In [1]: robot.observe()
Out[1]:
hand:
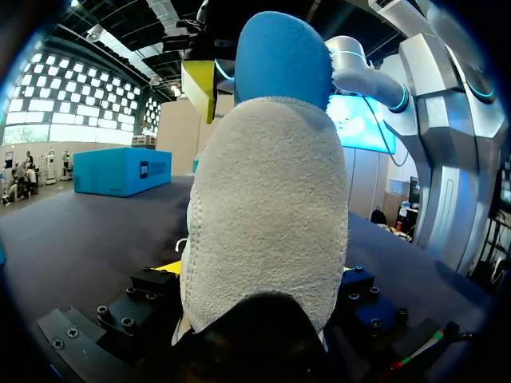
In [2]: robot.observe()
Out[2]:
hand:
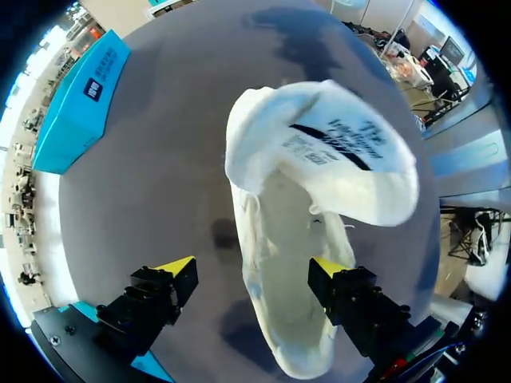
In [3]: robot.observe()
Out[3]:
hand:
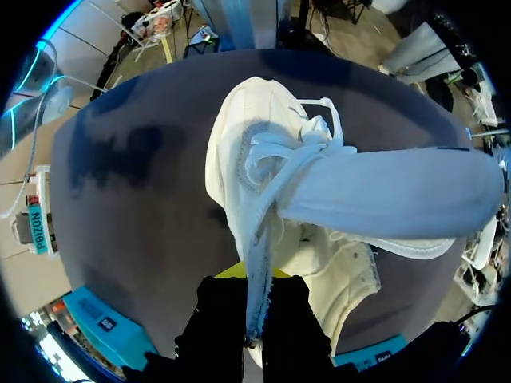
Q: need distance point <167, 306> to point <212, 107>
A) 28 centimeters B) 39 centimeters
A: B
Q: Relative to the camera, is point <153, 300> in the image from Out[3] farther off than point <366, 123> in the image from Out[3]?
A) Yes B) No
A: A
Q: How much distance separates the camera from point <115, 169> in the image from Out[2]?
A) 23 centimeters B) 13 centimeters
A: A
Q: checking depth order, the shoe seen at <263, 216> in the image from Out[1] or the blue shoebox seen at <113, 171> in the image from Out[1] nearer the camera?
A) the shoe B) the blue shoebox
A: A
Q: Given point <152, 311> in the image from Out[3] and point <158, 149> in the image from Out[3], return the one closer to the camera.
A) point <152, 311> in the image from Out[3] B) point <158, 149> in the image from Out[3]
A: B
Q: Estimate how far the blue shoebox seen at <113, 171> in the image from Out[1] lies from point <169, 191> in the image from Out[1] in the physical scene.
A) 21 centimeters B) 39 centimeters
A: A
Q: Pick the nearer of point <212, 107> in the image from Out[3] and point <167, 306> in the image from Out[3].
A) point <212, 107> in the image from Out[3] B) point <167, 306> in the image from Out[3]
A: A
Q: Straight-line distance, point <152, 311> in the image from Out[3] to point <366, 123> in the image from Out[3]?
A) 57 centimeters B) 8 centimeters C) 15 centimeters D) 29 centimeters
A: A
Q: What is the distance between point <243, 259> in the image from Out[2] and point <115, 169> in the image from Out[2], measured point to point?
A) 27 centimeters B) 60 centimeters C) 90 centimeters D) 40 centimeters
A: A
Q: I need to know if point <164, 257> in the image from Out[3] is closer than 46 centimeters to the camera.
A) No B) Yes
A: B
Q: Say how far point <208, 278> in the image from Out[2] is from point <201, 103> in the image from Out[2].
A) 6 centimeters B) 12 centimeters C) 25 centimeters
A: C
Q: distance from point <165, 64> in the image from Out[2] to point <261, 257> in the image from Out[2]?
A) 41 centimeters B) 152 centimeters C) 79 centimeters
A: A
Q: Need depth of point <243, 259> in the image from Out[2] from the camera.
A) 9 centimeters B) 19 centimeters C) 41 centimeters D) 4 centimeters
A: B
